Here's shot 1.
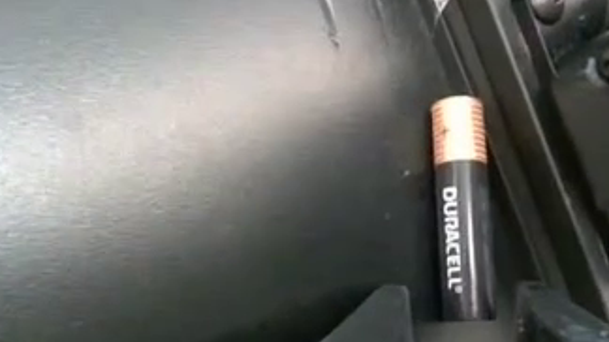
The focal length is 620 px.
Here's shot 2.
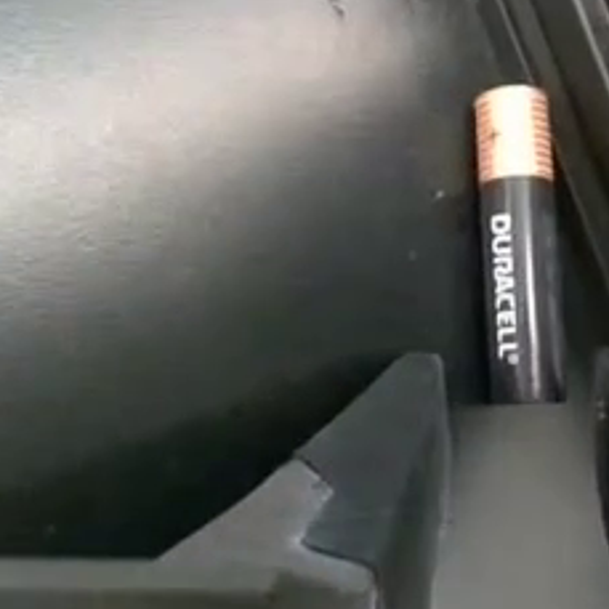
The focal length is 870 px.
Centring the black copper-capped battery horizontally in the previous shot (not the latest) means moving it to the left.
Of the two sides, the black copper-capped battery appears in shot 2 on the right.
